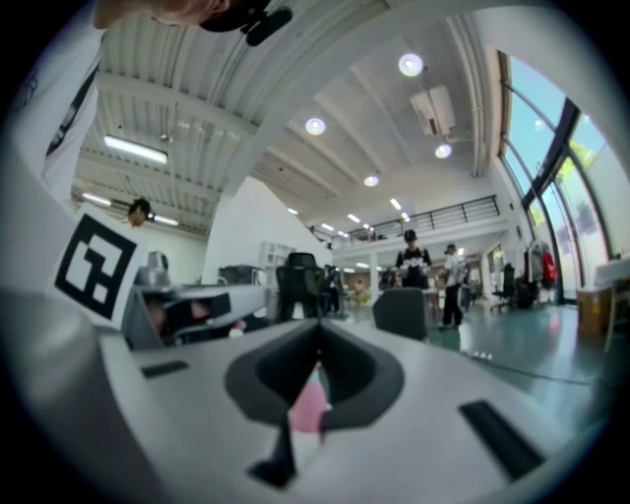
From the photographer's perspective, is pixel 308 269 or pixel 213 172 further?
pixel 213 172

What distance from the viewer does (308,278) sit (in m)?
1.408

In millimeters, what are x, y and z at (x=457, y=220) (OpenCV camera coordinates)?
(4948, -964, 4157)

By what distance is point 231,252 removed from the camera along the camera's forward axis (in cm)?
275.8

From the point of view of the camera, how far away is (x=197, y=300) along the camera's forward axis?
0.086 meters

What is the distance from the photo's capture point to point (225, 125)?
4.040 feet

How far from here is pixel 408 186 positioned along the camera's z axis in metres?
5.530

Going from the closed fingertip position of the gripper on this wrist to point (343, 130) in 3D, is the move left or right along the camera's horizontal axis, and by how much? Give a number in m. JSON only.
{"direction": "right", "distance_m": 0.840}

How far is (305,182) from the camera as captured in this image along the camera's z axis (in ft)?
23.432

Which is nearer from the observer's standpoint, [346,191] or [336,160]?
[336,160]

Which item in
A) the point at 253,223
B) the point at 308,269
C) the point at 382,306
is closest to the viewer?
the point at 382,306

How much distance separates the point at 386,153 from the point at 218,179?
6013 millimetres

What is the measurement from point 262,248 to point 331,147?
190.53 inches

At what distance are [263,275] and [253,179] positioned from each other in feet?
9.506

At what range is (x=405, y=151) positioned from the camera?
183.41 inches

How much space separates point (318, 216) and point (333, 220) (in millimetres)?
965

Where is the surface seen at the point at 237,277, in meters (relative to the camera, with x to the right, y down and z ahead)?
(-1.262, 0.466, 2.068)

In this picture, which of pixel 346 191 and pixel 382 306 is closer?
pixel 382 306

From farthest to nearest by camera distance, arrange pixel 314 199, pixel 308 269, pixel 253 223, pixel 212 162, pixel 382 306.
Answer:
pixel 314 199 → pixel 253 223 → pixel 212 162 → pixel 308 269 → pixel 382 306

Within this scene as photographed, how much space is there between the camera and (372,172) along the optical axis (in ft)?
21.085

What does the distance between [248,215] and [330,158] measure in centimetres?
441.8

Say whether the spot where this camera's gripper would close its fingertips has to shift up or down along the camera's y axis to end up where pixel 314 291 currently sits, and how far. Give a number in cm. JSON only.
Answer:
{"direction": "down", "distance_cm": 39.2}

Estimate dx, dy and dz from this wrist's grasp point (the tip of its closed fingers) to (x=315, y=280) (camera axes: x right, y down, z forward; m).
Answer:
(-0.038, 0.279, 1.336)

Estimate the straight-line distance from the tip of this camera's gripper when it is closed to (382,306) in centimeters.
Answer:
114.3

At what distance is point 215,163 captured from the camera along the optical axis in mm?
2122

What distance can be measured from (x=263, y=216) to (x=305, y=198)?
5199mm

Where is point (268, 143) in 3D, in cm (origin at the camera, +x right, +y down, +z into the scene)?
(-60.5, -120.9, 146.7)
